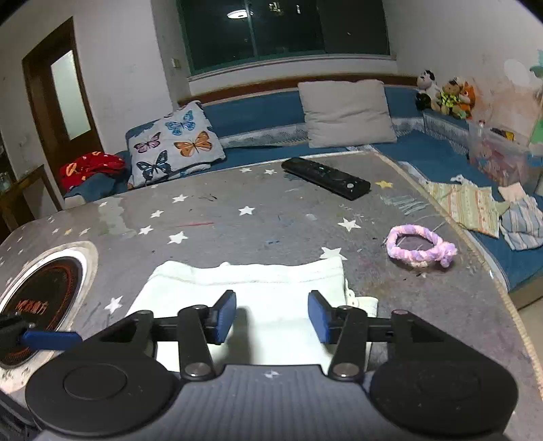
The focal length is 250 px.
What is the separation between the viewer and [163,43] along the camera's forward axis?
4.726 ft

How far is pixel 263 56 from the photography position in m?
1.99

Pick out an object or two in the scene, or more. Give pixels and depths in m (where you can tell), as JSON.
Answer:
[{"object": "butterfly cushion", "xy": [173, 145], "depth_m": 1.448}, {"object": "black remote control", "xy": [325, 178], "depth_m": 0.353}, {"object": "round black-and-orange inset hob", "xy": [40, 301]}, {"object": "plain grey pillow", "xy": [345, 113], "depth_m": 1.430}, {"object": "blue bench", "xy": [257, 112], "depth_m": 1.598}, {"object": "pink braided headband", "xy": [419, 249]}]

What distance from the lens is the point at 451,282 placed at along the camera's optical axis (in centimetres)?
18.5

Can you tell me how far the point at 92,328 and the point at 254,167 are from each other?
1.270ft

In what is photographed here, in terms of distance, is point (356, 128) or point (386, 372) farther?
point (356, 128)

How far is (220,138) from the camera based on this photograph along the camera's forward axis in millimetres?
1680

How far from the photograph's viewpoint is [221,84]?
203.5cm

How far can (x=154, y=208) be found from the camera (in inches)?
15.89

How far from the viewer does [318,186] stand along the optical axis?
14.42 inches

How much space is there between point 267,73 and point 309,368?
244.9 centimetres

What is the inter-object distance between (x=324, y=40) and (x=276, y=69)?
599 millimetres

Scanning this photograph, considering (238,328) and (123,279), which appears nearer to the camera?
(238,328)

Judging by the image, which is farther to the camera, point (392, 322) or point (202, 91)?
point (202, 91)

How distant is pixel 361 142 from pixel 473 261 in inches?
56.57

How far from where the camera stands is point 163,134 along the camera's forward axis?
57.71 inches

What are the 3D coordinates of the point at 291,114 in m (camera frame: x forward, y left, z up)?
(1.591, -0.134, 0.834)

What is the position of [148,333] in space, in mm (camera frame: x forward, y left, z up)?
(72, 41, -32)
